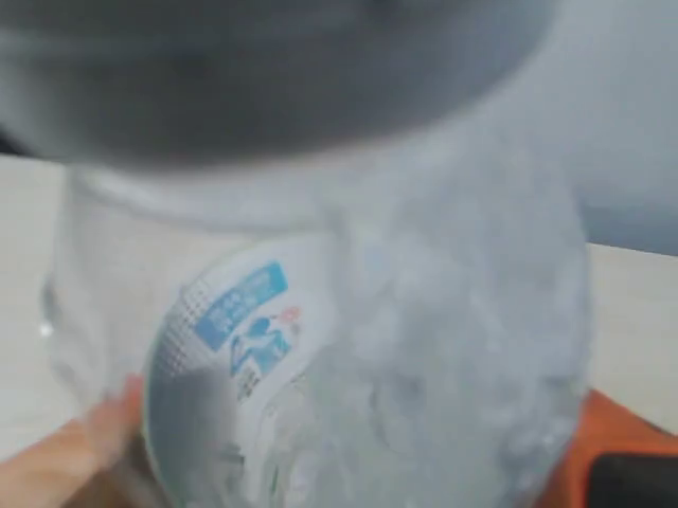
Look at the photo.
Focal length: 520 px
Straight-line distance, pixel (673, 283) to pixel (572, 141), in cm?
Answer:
Just about 18.1 cm.
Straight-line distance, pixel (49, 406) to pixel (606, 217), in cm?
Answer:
Just about 61.8 cm.
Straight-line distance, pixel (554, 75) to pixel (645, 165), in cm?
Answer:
Just about 15.2 cm.
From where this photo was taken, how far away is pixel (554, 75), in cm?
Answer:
Estimated at 53.6 cm.
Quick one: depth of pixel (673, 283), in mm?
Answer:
Around 547 mm.
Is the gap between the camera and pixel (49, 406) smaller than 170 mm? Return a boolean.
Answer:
False
